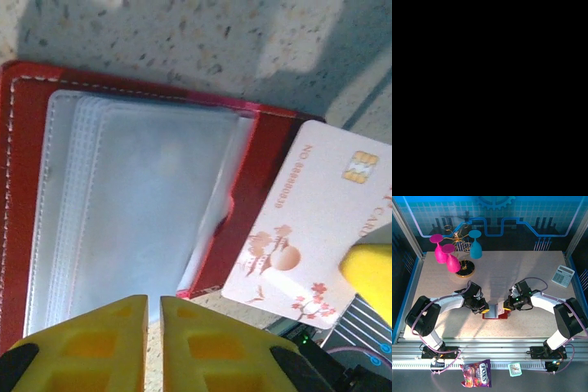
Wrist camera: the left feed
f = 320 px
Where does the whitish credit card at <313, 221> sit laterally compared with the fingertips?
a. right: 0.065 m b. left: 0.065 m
a.
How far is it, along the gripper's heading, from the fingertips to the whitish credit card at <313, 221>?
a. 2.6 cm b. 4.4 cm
b.
